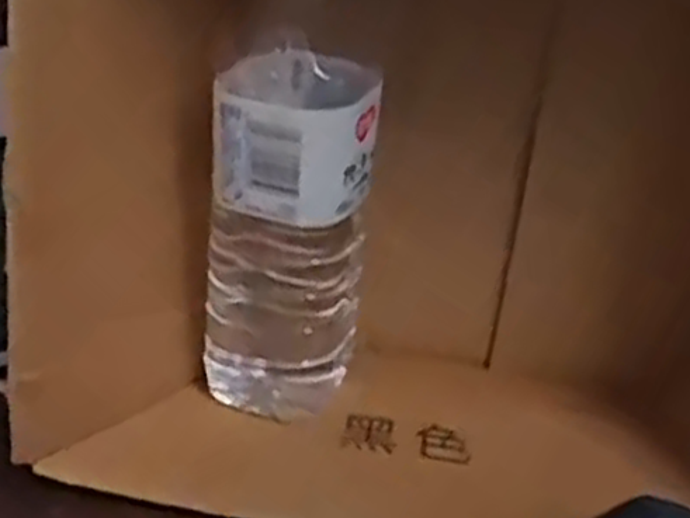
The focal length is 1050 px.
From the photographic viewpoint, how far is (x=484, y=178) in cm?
53.1

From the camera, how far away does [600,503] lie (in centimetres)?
43.7

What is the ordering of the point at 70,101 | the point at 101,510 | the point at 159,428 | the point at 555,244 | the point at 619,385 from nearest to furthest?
the point at 70,101, the point at 101,510, the point at 159,428, the point at 555,244, the point at 619,385

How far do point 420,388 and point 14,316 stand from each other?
0.190 metres

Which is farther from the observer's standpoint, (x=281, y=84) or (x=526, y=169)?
(x=526, y=169)

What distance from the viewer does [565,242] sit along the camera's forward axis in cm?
54.2

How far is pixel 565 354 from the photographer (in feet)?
2.000

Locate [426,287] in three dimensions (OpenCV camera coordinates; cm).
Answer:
(4.8, 1.6, 61.4)

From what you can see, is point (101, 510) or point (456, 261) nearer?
point (101, 510)

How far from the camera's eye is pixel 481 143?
0.508 m

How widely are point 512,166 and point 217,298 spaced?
0.534 ft

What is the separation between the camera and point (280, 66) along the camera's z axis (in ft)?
1.467

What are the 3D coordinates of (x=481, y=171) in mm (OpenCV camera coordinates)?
(69, -44, 527)

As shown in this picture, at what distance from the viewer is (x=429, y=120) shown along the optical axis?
0.510 m

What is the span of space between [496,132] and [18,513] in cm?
26.6

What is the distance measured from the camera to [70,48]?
37.2 centimetres

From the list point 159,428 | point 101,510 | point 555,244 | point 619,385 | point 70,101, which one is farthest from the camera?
point 619,385

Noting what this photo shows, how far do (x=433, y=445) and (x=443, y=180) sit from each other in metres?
0.149

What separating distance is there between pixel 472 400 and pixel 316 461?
0.257 ft

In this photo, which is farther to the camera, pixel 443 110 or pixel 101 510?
pixel 443 110

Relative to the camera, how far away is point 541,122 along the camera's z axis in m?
0.473

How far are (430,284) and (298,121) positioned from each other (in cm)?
24.0

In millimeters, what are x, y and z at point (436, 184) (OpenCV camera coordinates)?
(48, -39, 551)
